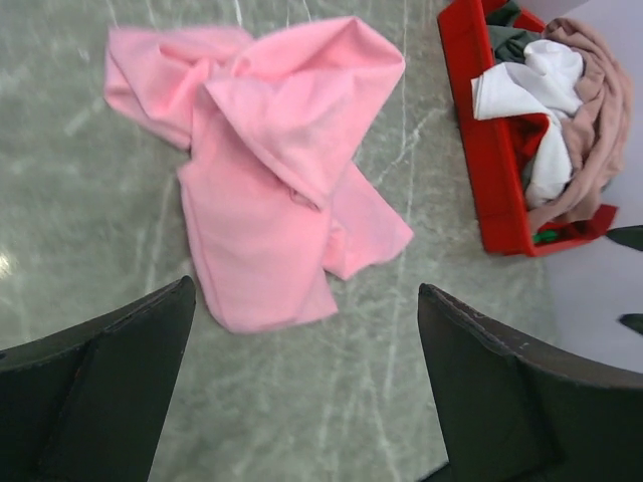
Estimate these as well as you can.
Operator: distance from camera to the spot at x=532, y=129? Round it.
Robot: 56 cm from the camera.
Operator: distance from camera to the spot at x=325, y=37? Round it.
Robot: 33 cm from the camera.
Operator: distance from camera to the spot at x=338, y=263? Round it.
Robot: 40 cm from the camera.
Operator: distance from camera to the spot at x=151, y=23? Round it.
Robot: 33 cm from the camera.
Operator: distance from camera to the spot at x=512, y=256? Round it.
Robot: 68 cm from the camera.
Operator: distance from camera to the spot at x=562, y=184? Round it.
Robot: 55 cm from the camera.
